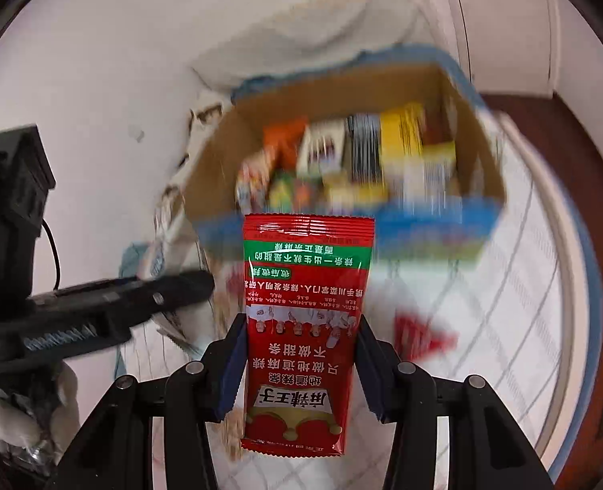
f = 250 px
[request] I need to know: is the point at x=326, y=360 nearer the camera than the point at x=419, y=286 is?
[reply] yes
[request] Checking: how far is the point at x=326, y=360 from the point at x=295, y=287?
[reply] approximately 1.3 inches
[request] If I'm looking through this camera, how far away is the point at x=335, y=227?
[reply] approximately 3.8 inches
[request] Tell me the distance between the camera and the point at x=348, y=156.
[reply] approximately 11.5 inches
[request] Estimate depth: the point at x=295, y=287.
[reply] approximately 3.8 inches
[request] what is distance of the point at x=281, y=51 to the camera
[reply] approximately 43.9 inches
